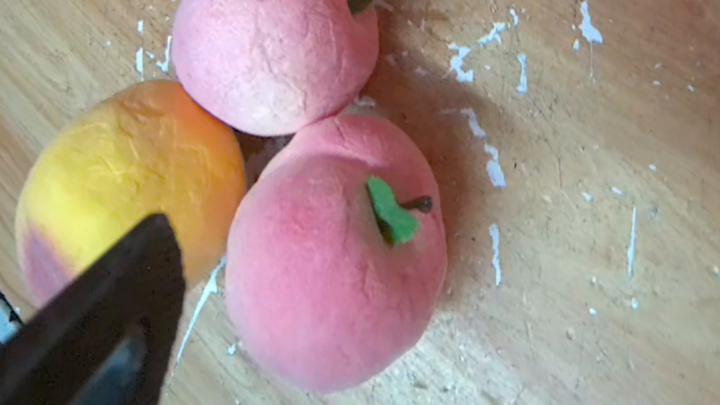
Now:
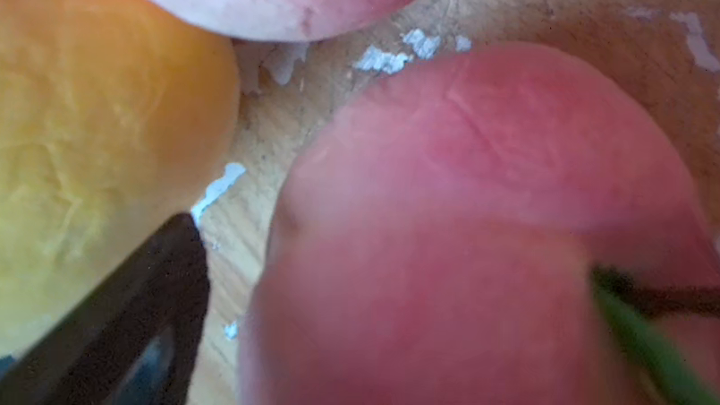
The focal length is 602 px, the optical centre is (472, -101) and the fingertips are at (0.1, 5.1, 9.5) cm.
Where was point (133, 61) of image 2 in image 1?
[198, 174]
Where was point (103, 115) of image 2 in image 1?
[184, 195]
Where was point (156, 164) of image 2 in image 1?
[204, 222]
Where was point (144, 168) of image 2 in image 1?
[199, 223]
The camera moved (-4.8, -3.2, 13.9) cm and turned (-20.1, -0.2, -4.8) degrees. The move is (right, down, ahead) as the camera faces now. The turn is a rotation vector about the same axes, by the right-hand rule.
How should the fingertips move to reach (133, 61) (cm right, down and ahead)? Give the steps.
Match in image 1: (198, 174)
Lens distortion: small, but non-square pixels can throw off triangulation
Depth by eye ≈ 9.7 cm
Right of the camera ≈ -5.5 cm
Down from the camera ≈ 2.4 cm
Offset = (right, down, depth) − fingertips = (-5.5, 2.4, 9.7) − (0.1, 5.1, 9.5) = (-5.6, -2.7, 0.2) cm
Between the fingers? no
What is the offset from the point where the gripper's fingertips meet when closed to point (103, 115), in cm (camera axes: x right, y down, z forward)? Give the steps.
Match in image 1: (184, 195)
Lens distortion: small, but non-square pixels can throw off triangulation
Depth by eye ≈ 9.3 cm
Right of the camera ≈ -5.7 cm
Down from the camera ≈ 3.1 cm
Offset = (right, down, depth) − fingertips = (-5.7, 3.1, 9.3) − (0.1, 5.1, 9.5) = (-5.8, -2.0, -0.2) cm
Between the fingers? no
